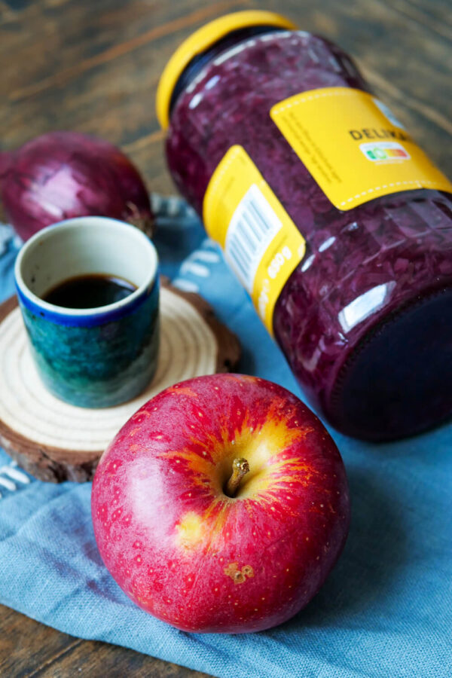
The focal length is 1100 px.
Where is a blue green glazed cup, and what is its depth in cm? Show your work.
Location: (99, 332)
Opposite edges: (79, 218), (103, 406)
Span in pixels = √((103 − 79)² + (406 − 218)²) = 190 px
Real span ≈ 7.7 cm
Distance from the camera = focal length × real span / span in pixels = 1100 × 7.7 / 190 = 44.6 cm
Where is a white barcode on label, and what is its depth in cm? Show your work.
Location: (250, 235)
Opposite edges: (242, 283), (259, 189)
Span in pixels = √((259 − 242)² + (283 − 189)²) = 96 px
Real span ≈ 4.0 cm
Distance from the camera = focal length × real span / span in pixels = 1100 × 4.0 / 96 = 45.8 cm
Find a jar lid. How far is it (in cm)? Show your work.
Location: (203, 44)
Opposite edges: (156, 102), (260, 10)
Span in pixels = √((260 − 156)² + (102 − 10)²) = 139 px
Real span ≈ 6.4 cm
Distance from the camera = focal length × real span / span in pixels = 1100 × 6.4 / 139 = 50.6 cm
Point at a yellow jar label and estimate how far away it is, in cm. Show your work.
Location: (252, 230)
Opposite edges: (225, 154), (272, 334)
Span in pixels = √((272 − 225)² + (334 − 154)²) = 186 px
Real span ≈ 7.8 cm
Distance from the camera = focal length × real span / span in pixels = 1100 × 7.8 / 186 = 46.1 cm
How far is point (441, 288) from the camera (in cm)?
41.5
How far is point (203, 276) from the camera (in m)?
0.539
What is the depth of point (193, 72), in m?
0.507
